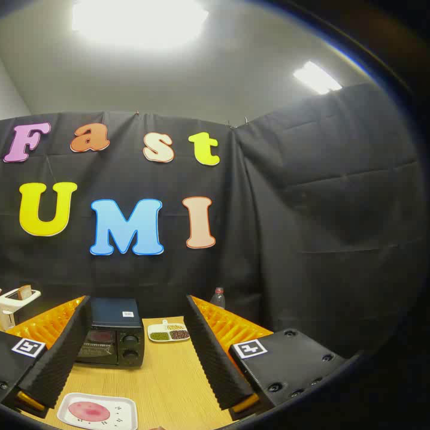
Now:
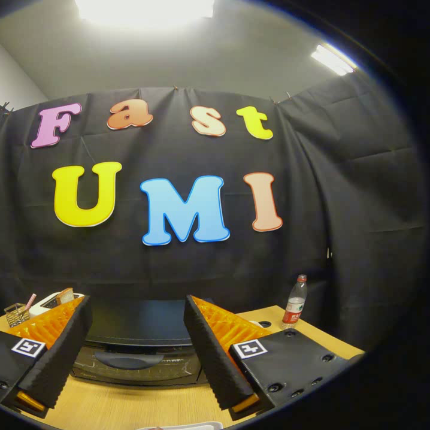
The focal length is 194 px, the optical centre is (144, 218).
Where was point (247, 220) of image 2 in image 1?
[182, 238]
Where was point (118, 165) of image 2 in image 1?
[74, 186]
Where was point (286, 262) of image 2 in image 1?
[219, 275]
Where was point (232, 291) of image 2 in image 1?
[165, 298]
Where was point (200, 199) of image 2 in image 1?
[140, 219]
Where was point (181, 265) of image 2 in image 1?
[121, 272]
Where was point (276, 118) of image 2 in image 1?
[229, 143]
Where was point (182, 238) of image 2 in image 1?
[122, 251]
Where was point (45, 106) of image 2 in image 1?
[20, 122]
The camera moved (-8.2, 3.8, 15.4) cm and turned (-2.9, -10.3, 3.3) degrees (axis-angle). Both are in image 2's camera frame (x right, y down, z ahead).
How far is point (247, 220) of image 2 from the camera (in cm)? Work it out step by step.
Same point in image 1: (182, 238)
Lens distortion: too large to triangulate
Depth ~ 71.0 cm
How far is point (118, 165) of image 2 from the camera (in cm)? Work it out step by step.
Same point in image 1: (74, 186)
Lens distortion: too large to triangulate
Depth ~ 77.2 cm
